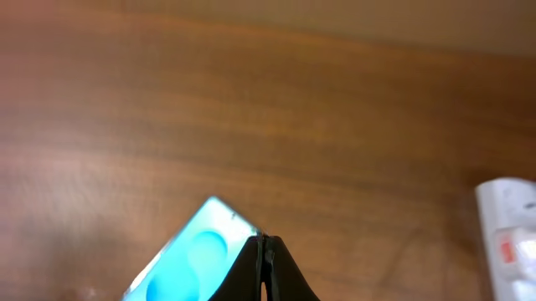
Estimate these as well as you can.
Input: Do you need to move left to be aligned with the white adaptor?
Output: nope
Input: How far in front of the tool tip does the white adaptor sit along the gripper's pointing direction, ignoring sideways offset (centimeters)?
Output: 17.6 centimetres
